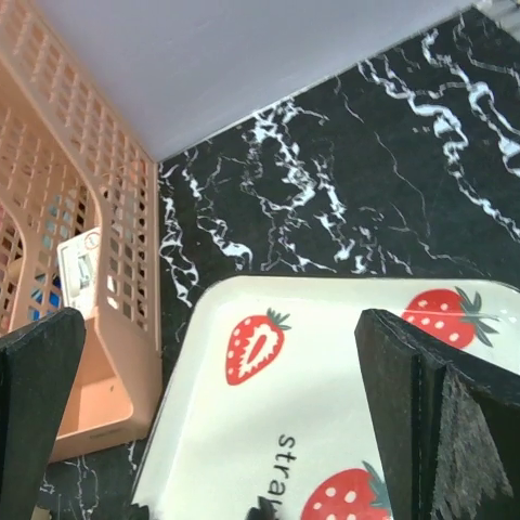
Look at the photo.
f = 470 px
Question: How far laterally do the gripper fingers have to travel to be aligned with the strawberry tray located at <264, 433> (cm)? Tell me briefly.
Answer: Probably 2.3 cm to the right.

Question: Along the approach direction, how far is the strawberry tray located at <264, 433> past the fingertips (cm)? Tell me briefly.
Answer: Around 3.6 cm forward.

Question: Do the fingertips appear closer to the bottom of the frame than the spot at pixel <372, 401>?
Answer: No.

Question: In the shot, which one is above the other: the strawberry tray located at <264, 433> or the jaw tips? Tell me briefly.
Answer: The jaw tips appear above the strawberry tray located at <264, 433> in the shot.

